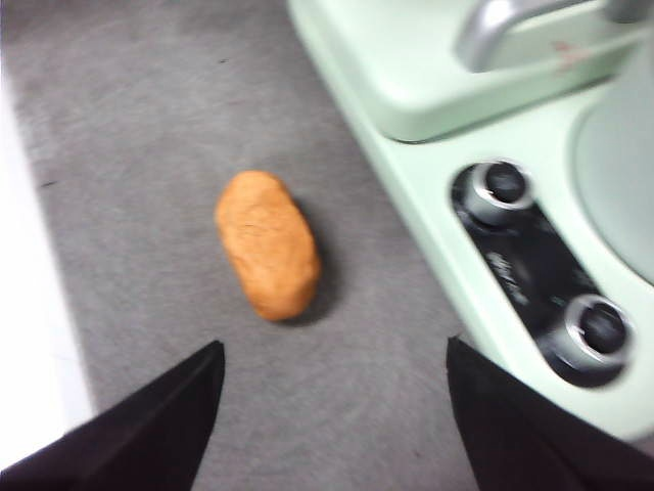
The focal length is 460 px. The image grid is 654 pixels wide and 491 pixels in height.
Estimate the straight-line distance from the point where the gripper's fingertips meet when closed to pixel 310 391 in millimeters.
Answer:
159

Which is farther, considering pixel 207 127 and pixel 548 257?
pixel 207 127

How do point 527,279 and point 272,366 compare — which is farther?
point 272,366

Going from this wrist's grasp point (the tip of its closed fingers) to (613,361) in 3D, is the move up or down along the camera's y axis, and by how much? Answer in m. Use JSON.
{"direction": "down", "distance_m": 0.026}

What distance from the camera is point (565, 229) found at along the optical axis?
0.264 meters

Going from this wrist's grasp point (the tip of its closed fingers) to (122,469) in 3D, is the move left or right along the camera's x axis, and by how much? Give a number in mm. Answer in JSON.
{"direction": "left", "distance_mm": 35}

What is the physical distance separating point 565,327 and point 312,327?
141mm

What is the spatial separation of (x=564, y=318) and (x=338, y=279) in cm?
13.3

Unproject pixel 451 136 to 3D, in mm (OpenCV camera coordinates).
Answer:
(71, -66, 283)

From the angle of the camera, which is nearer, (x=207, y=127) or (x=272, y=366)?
(x=272, y=366)

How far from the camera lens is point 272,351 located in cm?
27.9

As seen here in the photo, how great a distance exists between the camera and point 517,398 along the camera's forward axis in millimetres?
88

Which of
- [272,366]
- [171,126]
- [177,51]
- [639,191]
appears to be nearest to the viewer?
[639,191]

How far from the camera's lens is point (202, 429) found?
0.106 metres

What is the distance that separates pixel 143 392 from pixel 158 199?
0.243 metres

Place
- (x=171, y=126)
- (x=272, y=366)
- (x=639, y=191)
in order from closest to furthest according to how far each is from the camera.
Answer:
(x=639, y=191) → (x=272, y=366) → (x=171, y=126)

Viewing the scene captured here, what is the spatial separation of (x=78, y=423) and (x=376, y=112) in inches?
9.56

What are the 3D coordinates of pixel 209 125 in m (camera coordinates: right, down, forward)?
(-0.093, -0.088, 0.342)

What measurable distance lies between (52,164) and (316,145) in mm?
183

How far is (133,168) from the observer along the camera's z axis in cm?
32.3

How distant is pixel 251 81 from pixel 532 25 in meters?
0.203

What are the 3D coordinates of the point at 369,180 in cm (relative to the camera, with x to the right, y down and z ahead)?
(2.5, -4.6, 33.3)

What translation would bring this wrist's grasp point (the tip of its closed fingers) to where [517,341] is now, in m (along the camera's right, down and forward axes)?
(0.091, 0.020, 0.111)

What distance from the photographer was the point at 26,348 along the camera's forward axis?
10.58 inches

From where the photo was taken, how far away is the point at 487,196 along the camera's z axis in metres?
0.246

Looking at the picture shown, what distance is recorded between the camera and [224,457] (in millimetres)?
253

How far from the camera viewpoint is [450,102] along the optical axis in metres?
0.258
